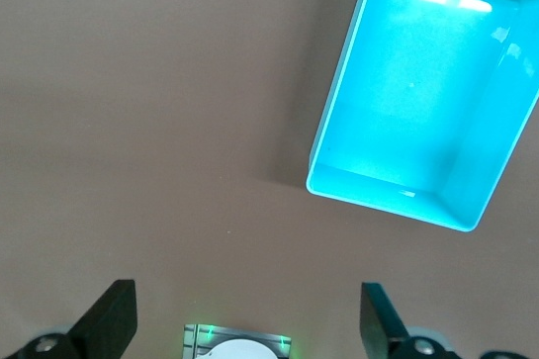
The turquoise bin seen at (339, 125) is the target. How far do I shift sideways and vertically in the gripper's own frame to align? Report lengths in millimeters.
The gripper should go 108 mm to the right and 52 mm up.
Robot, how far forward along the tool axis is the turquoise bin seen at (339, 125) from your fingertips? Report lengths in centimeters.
That'd be 41.9 cm.
